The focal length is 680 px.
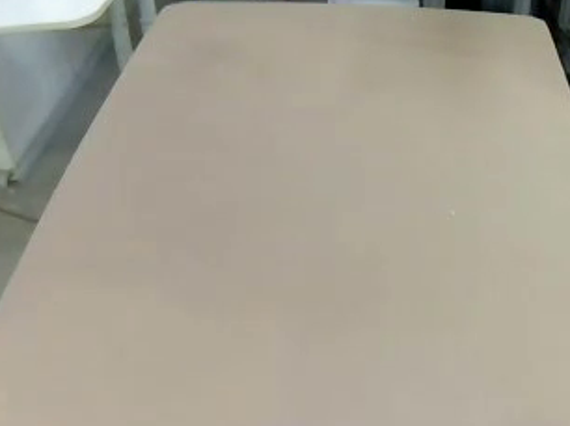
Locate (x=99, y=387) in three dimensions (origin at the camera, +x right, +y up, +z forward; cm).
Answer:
(-15.6, -14.2, 53.5)

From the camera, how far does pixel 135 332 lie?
578mm

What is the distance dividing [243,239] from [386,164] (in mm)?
182

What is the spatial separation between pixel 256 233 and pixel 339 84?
28.0 cm

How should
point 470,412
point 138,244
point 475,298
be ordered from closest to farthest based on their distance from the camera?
point 470,412
point 475,298
point 138,244

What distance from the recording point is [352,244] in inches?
25.10

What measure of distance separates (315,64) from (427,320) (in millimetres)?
442

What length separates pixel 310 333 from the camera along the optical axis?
564 mm

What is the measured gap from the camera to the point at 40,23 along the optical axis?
1.072 meters

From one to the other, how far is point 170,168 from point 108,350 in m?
0.244

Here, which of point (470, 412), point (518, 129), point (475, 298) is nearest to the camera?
point (470, 412)

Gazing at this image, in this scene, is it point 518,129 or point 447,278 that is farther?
point 518,129

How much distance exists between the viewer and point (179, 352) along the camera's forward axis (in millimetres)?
559

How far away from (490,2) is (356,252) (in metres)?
2.151

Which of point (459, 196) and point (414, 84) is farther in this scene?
point (414, 84)

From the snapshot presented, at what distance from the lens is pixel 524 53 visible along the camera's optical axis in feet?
2.936

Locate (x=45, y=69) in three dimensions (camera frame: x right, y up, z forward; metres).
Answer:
(-0.857, 0.512, 2.286)

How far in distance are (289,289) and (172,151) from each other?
25.0 cm

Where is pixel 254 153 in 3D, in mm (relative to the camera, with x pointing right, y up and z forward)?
(-35, 66, 749)

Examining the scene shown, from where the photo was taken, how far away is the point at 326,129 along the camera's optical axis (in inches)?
30.61

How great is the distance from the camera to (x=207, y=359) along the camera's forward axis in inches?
21.67

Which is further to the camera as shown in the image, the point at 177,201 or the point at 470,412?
the point at 177,201

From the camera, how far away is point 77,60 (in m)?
2.530
